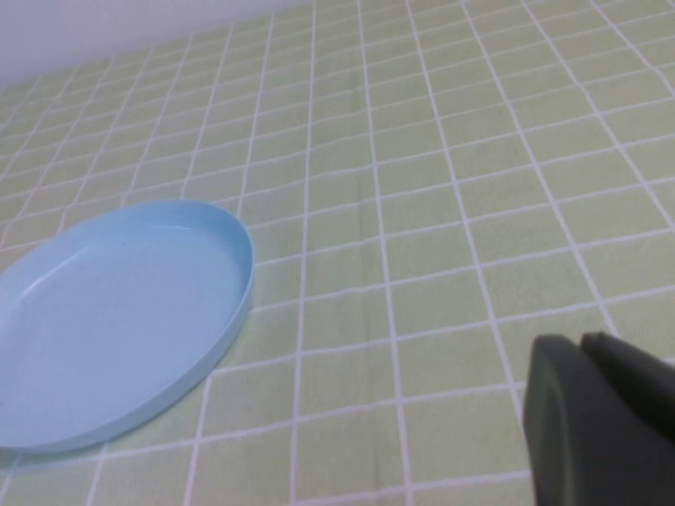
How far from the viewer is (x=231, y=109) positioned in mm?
571

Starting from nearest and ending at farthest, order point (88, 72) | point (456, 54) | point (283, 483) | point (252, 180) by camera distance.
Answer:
point (283, 483) → point (252, 180) → point (456, 54) → point (88, 72)

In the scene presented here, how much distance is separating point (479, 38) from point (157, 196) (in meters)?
0.293

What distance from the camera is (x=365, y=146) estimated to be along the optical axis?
0.455 m

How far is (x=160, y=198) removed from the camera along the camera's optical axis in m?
0.484

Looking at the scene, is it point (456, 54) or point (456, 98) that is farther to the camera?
point (456, 54)

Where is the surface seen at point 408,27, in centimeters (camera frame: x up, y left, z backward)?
(22.1, -6.8, -59.5)

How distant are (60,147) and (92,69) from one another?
195mm

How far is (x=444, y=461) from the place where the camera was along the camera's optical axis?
26.2cm

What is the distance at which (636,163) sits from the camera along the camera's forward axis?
367 mm

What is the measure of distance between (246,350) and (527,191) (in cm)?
18.5

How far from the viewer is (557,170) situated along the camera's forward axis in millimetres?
380

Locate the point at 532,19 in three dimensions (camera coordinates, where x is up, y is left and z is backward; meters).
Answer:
(0.205, -0.163, -0.536)

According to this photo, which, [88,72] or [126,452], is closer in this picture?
[126,452]

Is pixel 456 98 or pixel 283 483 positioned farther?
pixel 456 98

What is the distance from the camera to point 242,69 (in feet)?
2.090

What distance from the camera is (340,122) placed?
49.3 cm

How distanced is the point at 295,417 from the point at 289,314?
6.7 centimetres

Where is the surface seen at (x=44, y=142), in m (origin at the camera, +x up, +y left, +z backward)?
(0.122, 0.287, -0.637)

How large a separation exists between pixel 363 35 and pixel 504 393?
0.436m

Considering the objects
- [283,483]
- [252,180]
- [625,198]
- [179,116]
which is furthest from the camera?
[179,116]

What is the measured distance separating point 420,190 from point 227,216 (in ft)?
0.400

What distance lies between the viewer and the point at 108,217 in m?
0.443
